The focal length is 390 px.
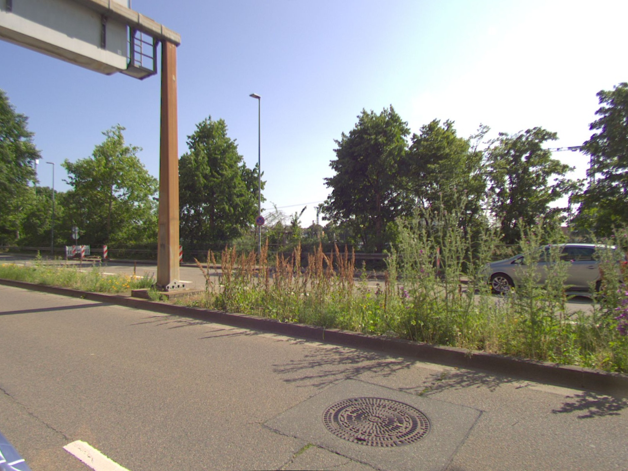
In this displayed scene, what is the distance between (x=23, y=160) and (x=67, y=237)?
15758 mm

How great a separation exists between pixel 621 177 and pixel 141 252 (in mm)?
32063

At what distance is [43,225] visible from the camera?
1823 inches

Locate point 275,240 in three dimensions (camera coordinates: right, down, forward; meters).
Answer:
(-2.55, 0.28, 25.83)

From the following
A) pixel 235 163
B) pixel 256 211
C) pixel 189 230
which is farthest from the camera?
pixel 189 230

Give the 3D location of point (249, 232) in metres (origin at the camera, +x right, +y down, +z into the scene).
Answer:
(-4.86, -0.24, 29.27)

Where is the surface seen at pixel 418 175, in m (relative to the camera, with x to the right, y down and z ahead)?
(5.42, -3.07, 20.80)

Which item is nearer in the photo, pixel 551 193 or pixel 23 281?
pixel 23 281

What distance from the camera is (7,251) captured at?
49574mm

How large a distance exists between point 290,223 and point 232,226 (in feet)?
15.9

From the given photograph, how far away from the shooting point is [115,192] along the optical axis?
4315 cm

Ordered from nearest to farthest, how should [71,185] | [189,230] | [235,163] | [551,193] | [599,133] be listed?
[599,133] → [551,193] → [235,163] → [189,230] → [71,185]

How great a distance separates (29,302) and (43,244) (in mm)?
44386

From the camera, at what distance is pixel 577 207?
62.9 feet

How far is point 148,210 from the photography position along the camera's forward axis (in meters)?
40.0

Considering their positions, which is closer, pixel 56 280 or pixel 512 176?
pixel 56 280

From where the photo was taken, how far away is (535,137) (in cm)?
1924

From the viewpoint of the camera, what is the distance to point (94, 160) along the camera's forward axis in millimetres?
35793

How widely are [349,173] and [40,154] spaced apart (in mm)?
23630

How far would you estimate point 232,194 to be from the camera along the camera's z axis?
28531 mm

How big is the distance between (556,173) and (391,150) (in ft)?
27.9

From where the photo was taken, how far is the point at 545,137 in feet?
61.8
